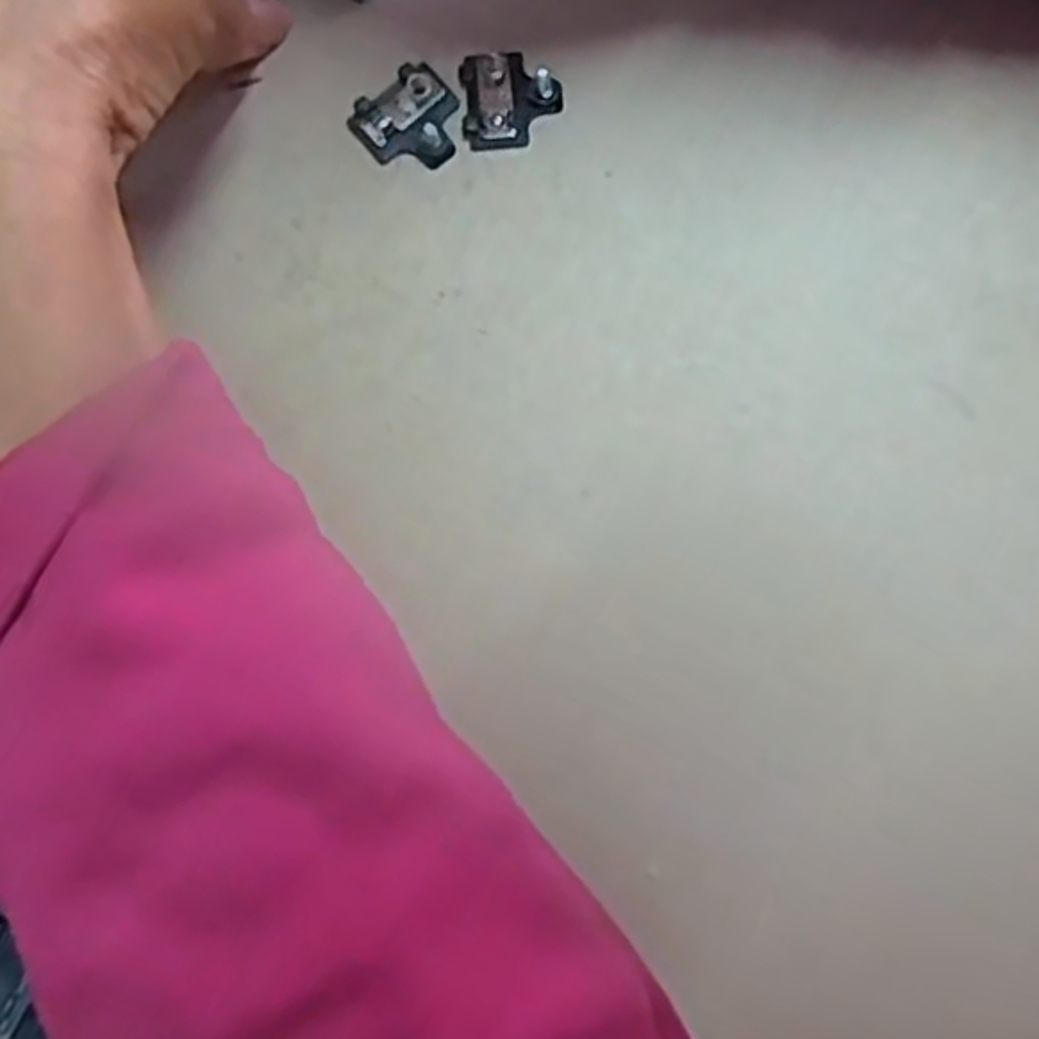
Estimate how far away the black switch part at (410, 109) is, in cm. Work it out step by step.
Edges: (351, 113), (457, 113)
Physical size ≈ 2.6 cm
Apparent size = 457 − 351 = 106 px
Focal length ≈ 1090 px
Depth = focal length × physical size / apparent size = 1090 × 2.6 / 106 = 26.7 cm
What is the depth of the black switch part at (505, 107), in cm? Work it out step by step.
Edges: (464, 101), (564, 101)
Physical size ≈ 2.4 cm
Apparent size = 564 − 464 = 100 px
Depth = focal length × physical size / apparent size = 1090 × 2.4 / 100 = 26.2 cm
